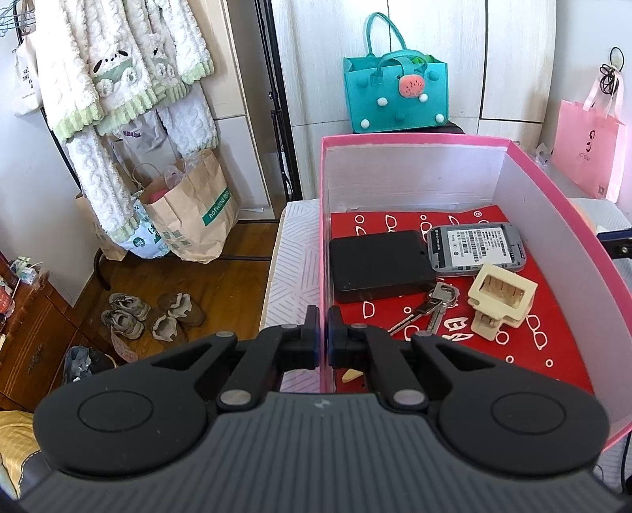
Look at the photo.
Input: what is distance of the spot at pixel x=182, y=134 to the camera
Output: The depth is 98 centimetres.
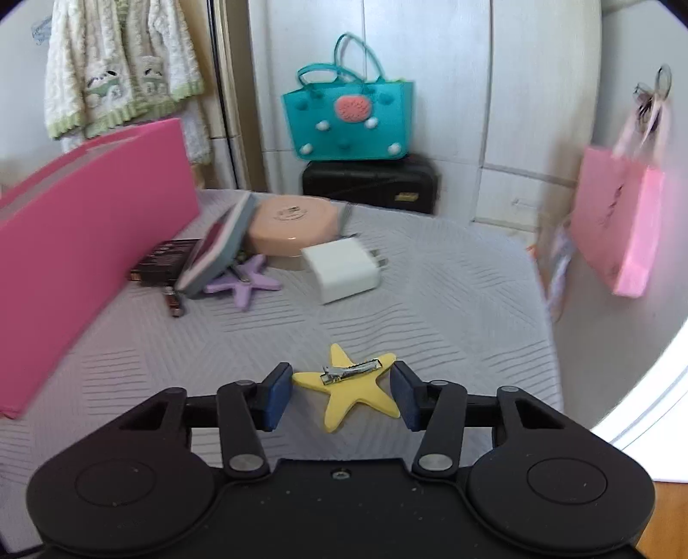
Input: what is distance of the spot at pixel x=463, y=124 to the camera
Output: The depth is 80 centimetres.
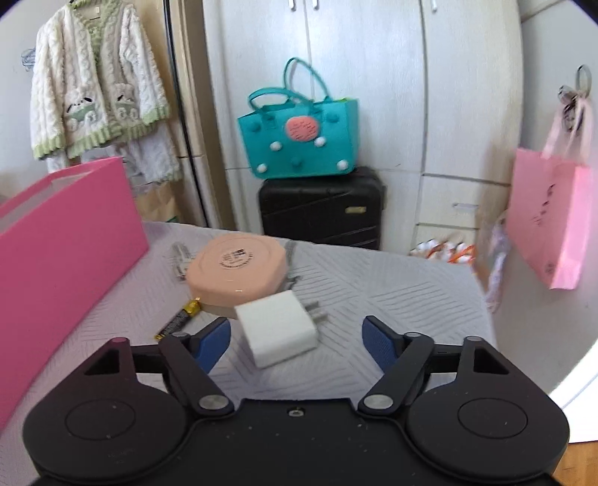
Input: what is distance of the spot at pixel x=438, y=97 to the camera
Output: The depth is 68 centimetres.
